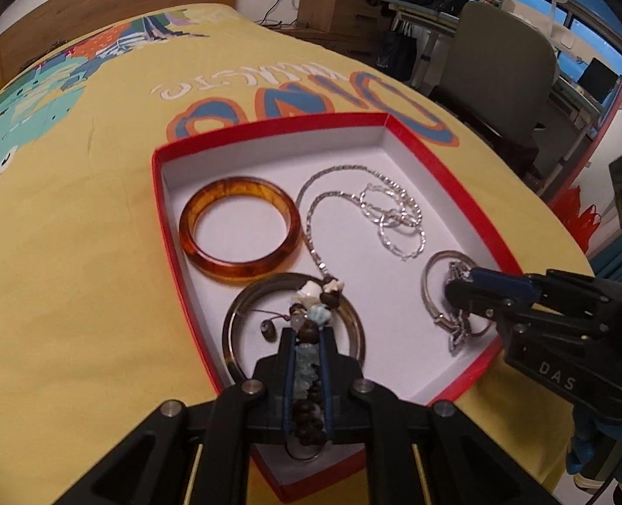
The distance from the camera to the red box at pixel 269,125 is 17 cm.
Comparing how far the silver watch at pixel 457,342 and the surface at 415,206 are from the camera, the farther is the surface at 415,206.
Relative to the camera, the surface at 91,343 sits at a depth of 10 cm.
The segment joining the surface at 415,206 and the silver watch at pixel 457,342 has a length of 11 cm.
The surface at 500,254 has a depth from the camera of 16 cm.
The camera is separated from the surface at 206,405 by 7 cm.
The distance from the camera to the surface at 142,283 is 13 cm.
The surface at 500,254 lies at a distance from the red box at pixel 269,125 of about 20 cm.
